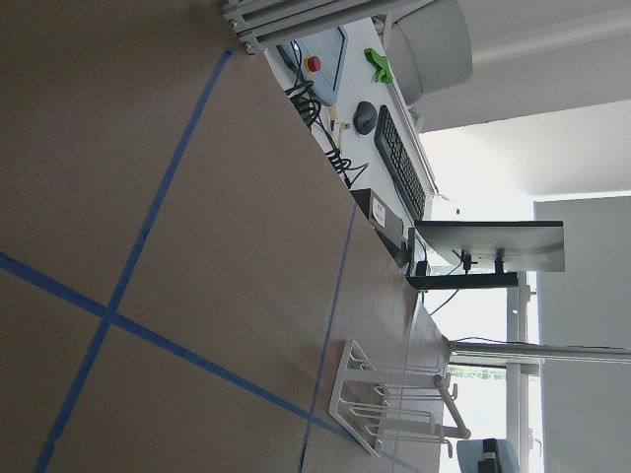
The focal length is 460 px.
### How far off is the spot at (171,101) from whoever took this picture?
0.473 m

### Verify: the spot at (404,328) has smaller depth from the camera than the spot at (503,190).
yes

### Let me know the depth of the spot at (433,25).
1.920 m

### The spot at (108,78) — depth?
0.409 m

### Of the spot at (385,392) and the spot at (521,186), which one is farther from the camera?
the spot at (521,186)

